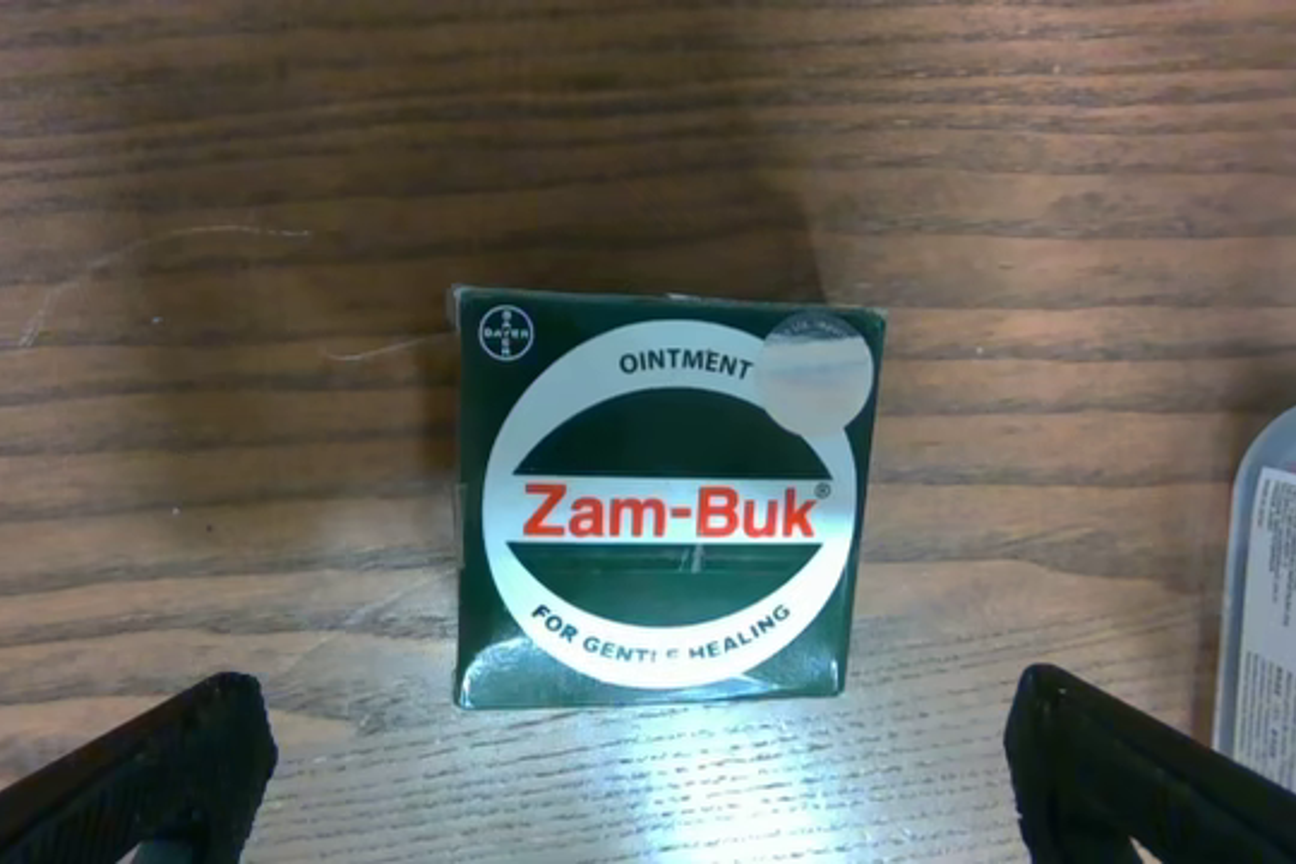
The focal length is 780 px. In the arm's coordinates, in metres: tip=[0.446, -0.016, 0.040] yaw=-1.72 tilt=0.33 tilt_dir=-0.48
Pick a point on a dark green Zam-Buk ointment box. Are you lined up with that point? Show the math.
Dark green Zam-Buk ointment box: pixel (666, 500)
Going straight down, the gripper lands at: (599, 642)
Error right in the picture ~ 0.009 m
Error up in the picture ~ 0.022 m
Picture right, in the arm's axes = (cos(yaw), sin(yaw)) = (cos(-1.72), sin(-1.72)) = (-0.149, -0.989)
Picture up, in the arm's axes = (-sin(yaw), cos(yaw)) = (0.989, -0.149)
Move = error right * picture right + error up * picture up = 0.009 * (-0.149, -0.989) + 0.022 * (0.989, -0.149) = (0.020, -0.012) m
Target = tip + move = (0.446, -0.016) + (0.020, -0.012) = (0.466, -0.028) m
Distance to move = sqrt(0.020**2 + (-0.012)**2) = 0.023 m
Lined up (within 0.02 m)? 0.023 >= 0.02, so no
